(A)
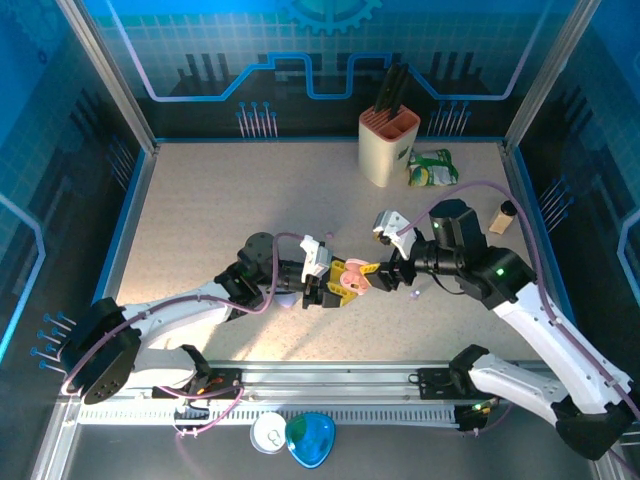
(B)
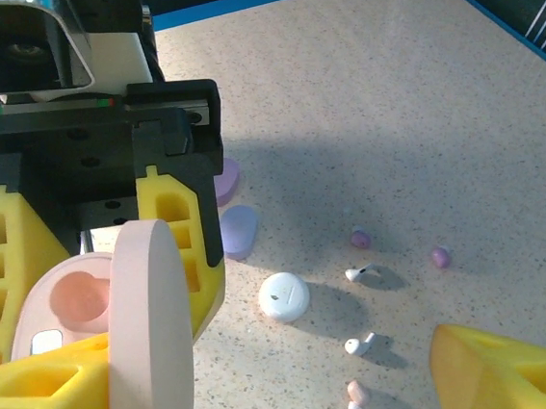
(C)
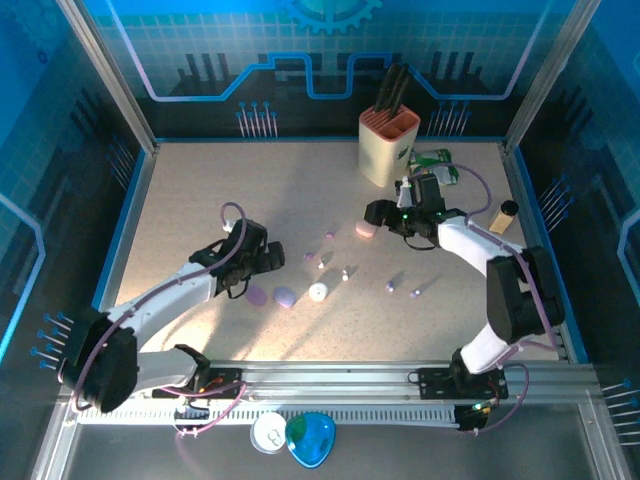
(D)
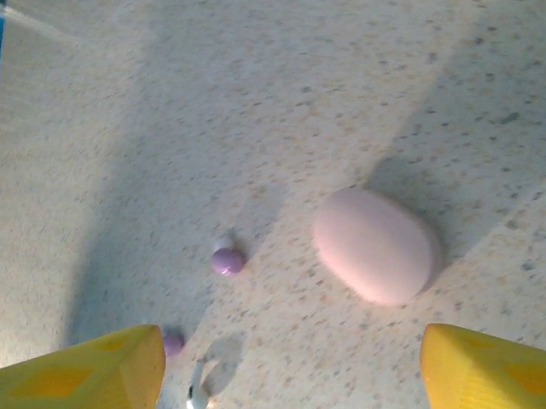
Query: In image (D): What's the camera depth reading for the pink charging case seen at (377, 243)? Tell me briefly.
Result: Close to 15.9 centimeters.
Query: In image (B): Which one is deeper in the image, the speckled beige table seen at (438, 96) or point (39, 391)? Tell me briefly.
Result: It's the speckled beige table seen at (438, 96).
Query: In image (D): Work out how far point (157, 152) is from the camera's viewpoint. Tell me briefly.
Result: 31.2 centimeters.
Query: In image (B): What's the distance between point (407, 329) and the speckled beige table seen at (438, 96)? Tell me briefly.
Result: Looks like 34.9 centimeters.
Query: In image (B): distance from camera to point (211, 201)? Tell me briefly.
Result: Approximately 12.9 centimeters.
